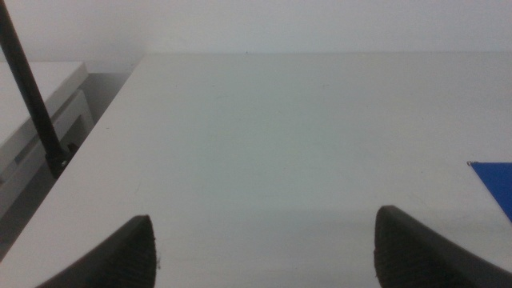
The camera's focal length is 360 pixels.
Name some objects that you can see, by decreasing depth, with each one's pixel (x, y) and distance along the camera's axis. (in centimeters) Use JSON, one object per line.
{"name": "white table", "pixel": [22, 154], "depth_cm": 44.0}
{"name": "black metal pole", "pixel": [57, 158], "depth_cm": 42.6}
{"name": "white table", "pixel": [249, 170], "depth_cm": 35.5}

